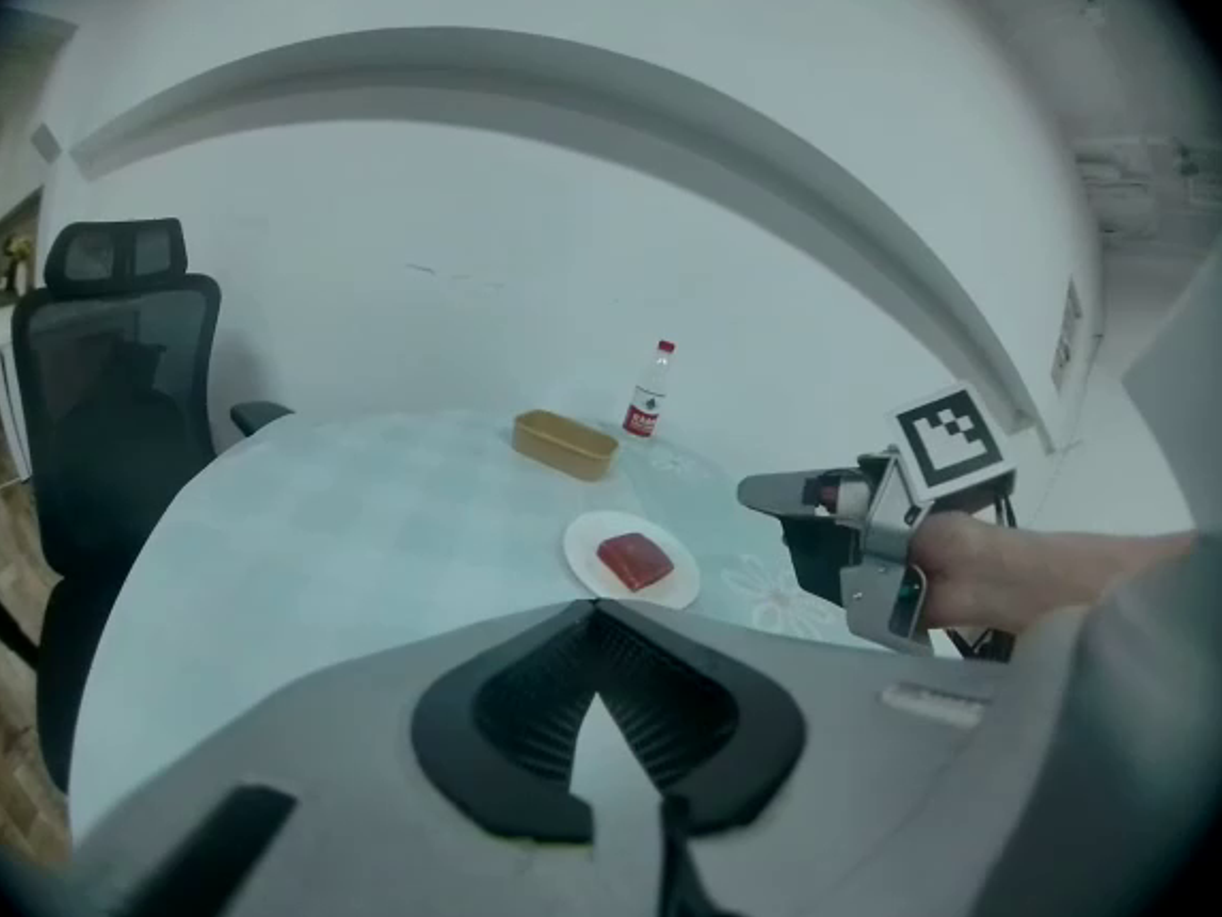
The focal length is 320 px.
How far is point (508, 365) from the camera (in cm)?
75.6
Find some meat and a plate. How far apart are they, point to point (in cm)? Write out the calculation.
Meat: pixel (634, 561), depth ≈ 30.9 cm
Plate: pixel (587, 544), depth ≈ 33.9 cm
Offset in the image plane ≈ 4.7 cm
Depth offset = 33.9 - 30.9 = 3.0 cm
Distance = √(offset in the image plane² + depth offset²) = √(4.7² + 3.0²) = 5.6 cm
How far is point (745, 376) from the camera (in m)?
0.78
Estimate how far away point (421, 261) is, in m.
0.65
